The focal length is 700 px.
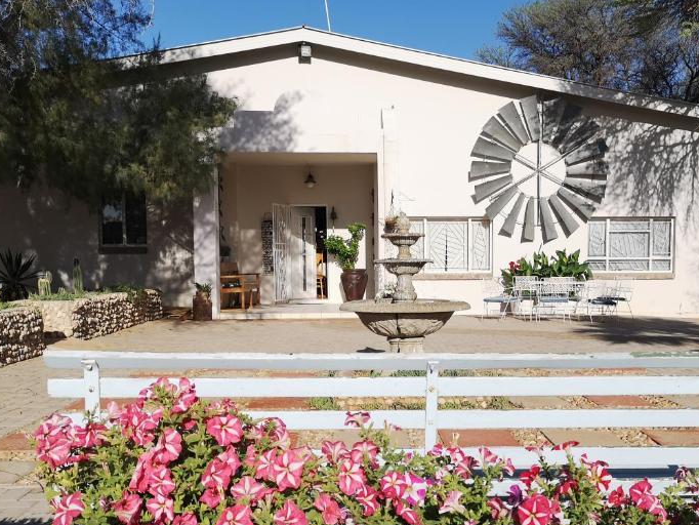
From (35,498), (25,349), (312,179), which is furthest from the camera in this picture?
(312,179)

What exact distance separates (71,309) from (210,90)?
213 inches

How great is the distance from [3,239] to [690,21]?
49.6 feet

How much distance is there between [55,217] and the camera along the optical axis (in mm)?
16485

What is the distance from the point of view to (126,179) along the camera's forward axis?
12.6m

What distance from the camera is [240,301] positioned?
1744 cm

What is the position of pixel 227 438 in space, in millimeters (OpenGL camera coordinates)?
(-315, -457, -1815)

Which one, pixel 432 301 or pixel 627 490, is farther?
pixel 432 301

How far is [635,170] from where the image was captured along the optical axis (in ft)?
50.9

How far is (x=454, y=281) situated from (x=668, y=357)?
41.6 feet

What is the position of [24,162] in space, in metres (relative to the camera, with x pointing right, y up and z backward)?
(-5.49, 1.67, -12.59)

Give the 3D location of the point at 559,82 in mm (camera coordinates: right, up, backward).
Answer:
(4638, 3961, -15276)

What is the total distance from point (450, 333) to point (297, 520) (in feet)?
35.0

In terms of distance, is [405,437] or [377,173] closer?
[405,437]

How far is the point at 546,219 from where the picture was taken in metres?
15.5

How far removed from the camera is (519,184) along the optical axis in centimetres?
1552

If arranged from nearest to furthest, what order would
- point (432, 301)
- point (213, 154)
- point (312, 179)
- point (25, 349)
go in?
1. point (432, 301)
2. point (25, 349)
3. point (213, 154)
4. point (312, 179)

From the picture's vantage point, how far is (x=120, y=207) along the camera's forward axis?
16.6 meters

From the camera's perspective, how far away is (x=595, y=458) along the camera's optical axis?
2.80m

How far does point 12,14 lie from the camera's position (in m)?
11.4

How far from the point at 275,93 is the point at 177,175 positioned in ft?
12.3

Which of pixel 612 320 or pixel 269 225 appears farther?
pixel 269 225

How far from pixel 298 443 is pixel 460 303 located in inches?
127
